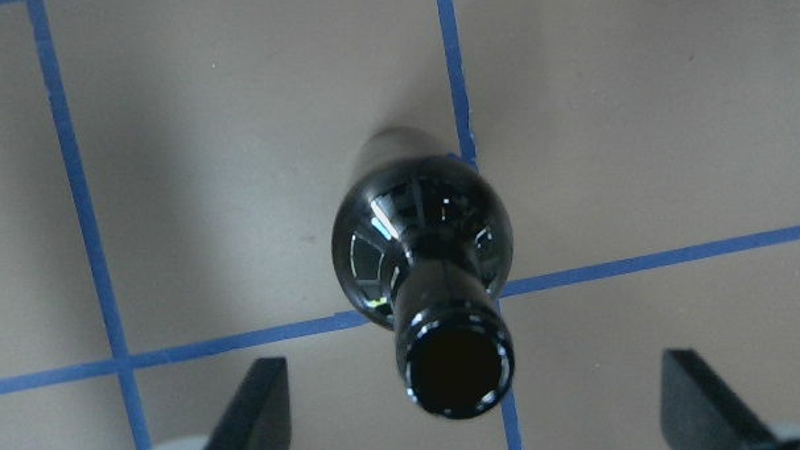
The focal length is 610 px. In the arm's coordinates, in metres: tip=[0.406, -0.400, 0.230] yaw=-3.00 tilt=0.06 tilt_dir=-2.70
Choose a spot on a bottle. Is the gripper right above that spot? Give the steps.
Bottle: at (420, 236)
Where the gripper would land: (471, 366)
Error right in the image: about -0.010 m
Error up in the image: about 0.023 m
Image right, in the arm's axes = (cos(yaw), sin(yaw)) = (cos(-3.00), sin(-3.00)) = (-0.990, -0.141)
Image up, in the arm's axes = (-sin(yaw), cos(yaw)) = (0.141, -0.990)
Move = error right * image right + error up * image up = -0.010 * (-0.990, -0.141) + 0.023 * (0.141, -0.990) = (0.013, -0.021) m
Target = tip + move = (0.406, -0.400) + (0.013, -0.021) = (0.419, -0.421) m
Distance to move = sqrt(0.013^2 + (-0.021)^2) = 0.025 m
Lined up (within 0.02 m)? 0.025 >= 0.02, so no
